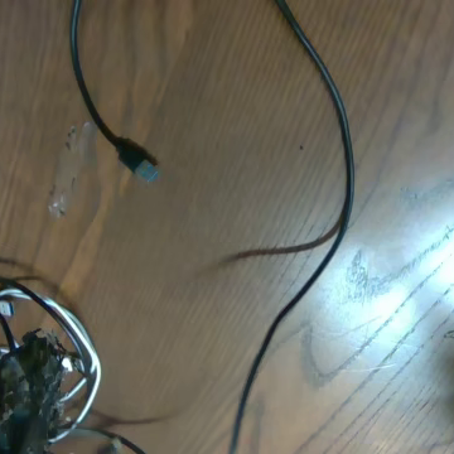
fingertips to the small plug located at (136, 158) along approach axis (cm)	22.4
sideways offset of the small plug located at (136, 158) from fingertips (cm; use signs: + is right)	-8.9
